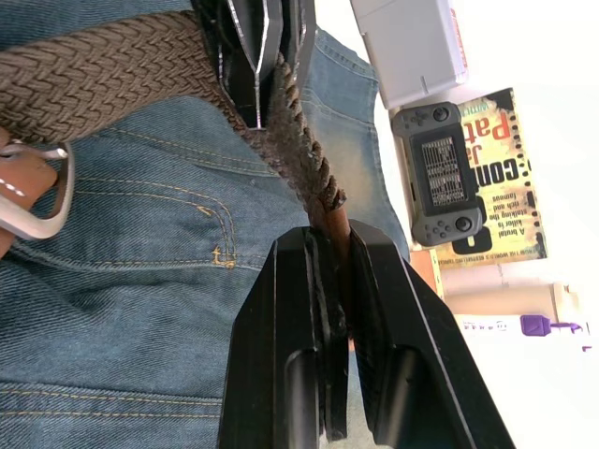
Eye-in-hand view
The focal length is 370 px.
Q1. Is the spot at (566, 332) further back in the scene than the spot at (469, 253)?
A1. No.

Q2. depth from camera for the spot at (529, 108)
Roughly is fine. Use a full sentence.
A2. Measured from the camera, the spot at (529, 108) is 572 mm away.

Q3. Which is closer to the camera if you compare the spot at (121, 304) and the spot at (290, 98)? Use a full sentence.
A3. Of the spot at (121, 304) and the spot at (290, 98), the shallower in depth is the spot at (290, 98).

Q4. how far behind the spot at (197, 205), depth-wise, is the spot at (353, 14)? Roughly is fine. Use a full sentence.
A4. The spot at (353, 14) is more remote from the camera than the spot at (197, 205) by 351 mm.

Q5. how far is it the spot at (121, 304) to the spot at (353, 14)
Roughly is fine. Use a full sentence.
A5. The spot at (121, 304) and the spot at (353, 14) sit about 560 mm from each other.

Q6. Tell me how far it is between the spot at (290, 98) and the spot at (529, 108). Roughly is fine. Use a full sentence.
A6. In the real scene, the spot at (290, 98) and the spot at (529, 108) are separated by 614 mm, point to point.

